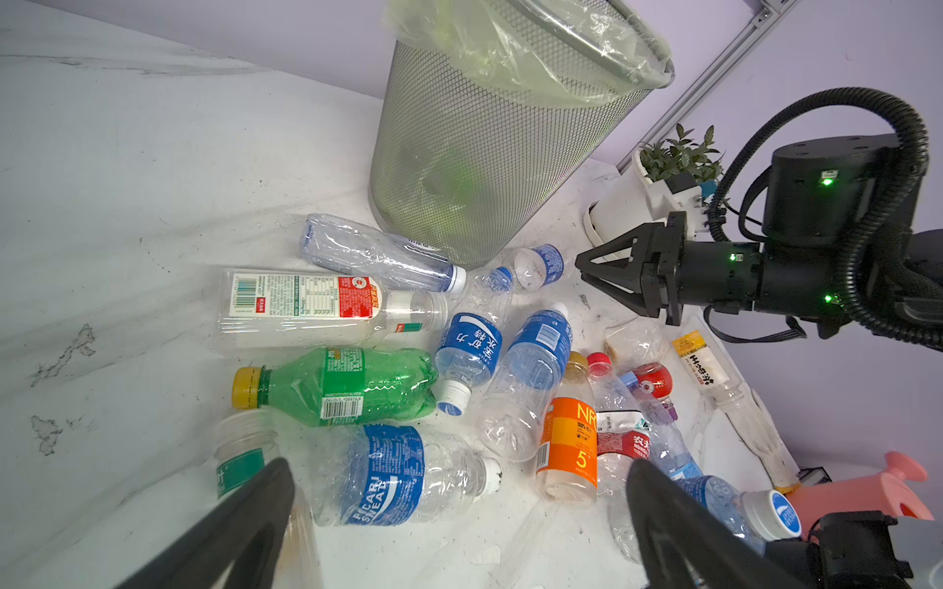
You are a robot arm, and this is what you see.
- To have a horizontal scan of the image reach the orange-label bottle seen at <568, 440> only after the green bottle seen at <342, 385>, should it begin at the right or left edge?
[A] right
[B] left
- [B]
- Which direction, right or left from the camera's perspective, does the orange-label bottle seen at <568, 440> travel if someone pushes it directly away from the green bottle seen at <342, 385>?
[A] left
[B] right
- [B]
